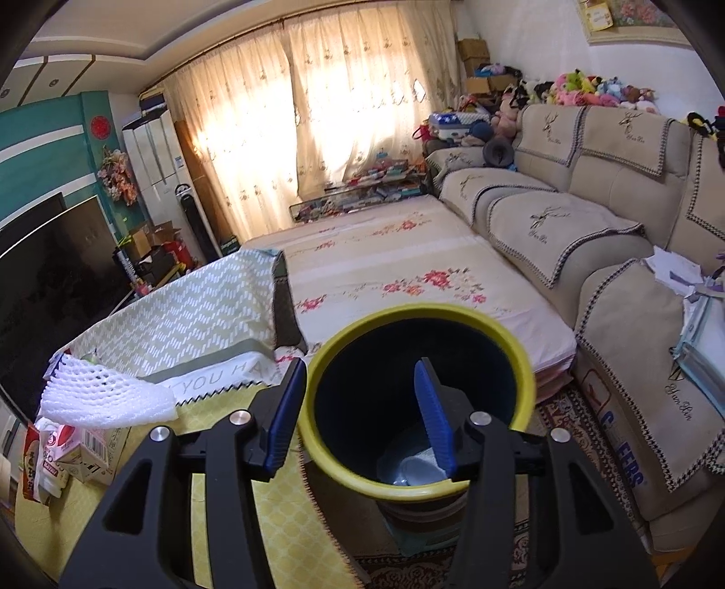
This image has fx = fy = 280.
In camera coordinates, point (545, 408) has a depth of 0.76 m.
Between the yellow-rimmed bin seen at (521, 363) and point (349, 126), the nearer to the camera turns out to be the yellow-rimmed bin seen at (521, 363).
Comparing how far point (335, 148) and point (492, 377) are from the camera, the nearer is point (492, 377).
